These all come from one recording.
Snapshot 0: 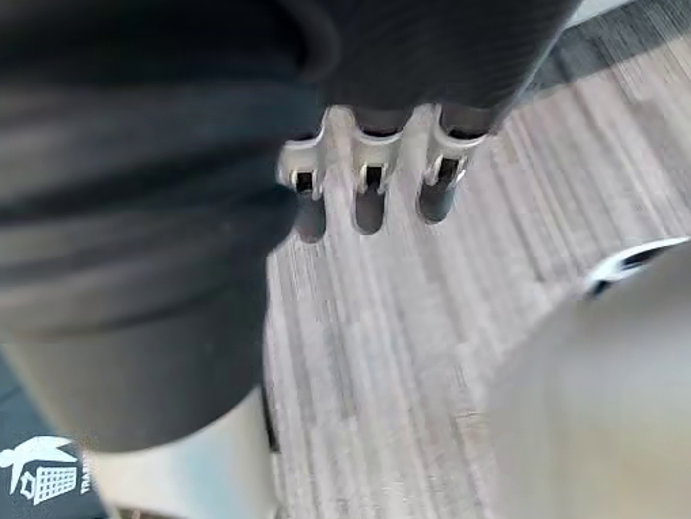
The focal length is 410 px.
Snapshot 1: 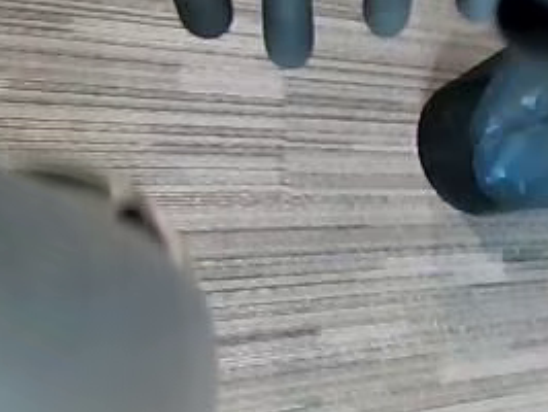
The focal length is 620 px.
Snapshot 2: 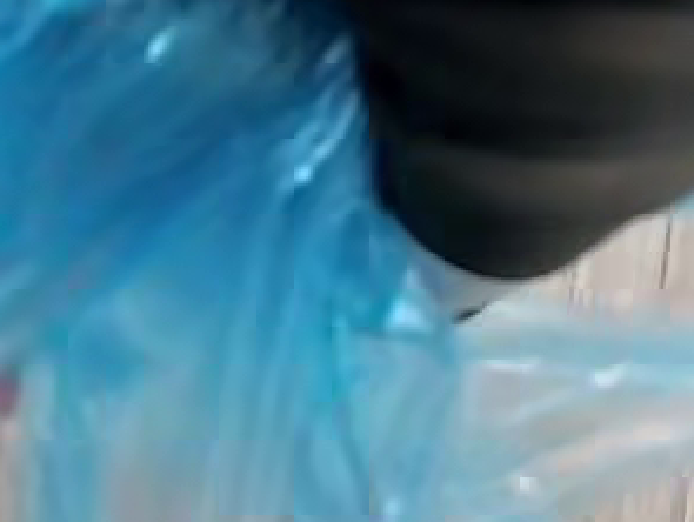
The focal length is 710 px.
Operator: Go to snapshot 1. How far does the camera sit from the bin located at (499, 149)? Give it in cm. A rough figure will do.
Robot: 60
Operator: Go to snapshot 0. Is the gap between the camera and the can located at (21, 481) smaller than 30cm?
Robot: No
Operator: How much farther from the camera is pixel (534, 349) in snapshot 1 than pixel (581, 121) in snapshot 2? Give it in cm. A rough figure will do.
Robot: 66
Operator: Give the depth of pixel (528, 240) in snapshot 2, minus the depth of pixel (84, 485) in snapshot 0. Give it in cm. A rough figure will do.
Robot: -42
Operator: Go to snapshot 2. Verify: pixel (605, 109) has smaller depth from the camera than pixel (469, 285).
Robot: Yes
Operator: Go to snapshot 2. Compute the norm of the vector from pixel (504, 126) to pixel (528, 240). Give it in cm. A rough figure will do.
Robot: 2
